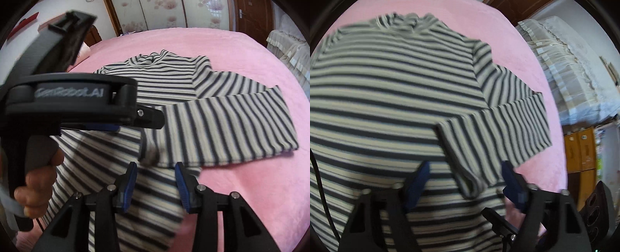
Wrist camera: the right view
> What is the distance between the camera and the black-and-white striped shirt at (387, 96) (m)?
0.112m
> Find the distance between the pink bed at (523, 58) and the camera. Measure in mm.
363mm
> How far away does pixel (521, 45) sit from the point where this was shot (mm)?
427mm
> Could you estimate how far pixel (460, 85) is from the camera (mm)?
165mm
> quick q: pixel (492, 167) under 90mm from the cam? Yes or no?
no
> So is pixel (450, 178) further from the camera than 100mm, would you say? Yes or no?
yes
